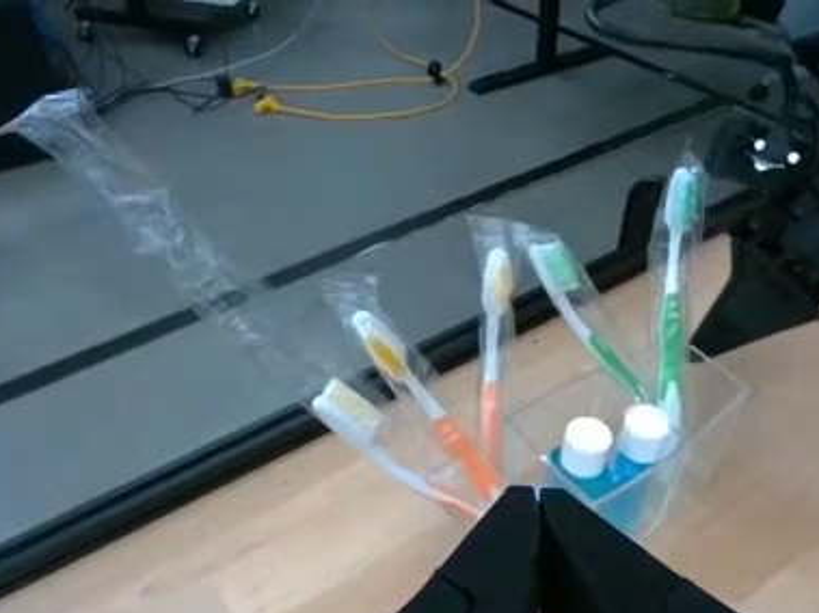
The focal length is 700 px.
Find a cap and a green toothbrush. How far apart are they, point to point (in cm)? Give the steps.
Cap: at (586, 441), depth ≈ 33.4 cm
Green toothbrush: at (554, 262), depth ≈ 33.2 cm
Gap in the image plane ≈ 8.7 cm
Depth gap = 33.4 − 33.2 = 0.2 cm
Straight-line distance = √(gap in the image plane² + depth gap²) = √(8.7² + 0.2²) = 8.7 cm
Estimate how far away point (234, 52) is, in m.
3.129
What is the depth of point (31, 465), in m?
1.519
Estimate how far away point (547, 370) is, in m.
0.507
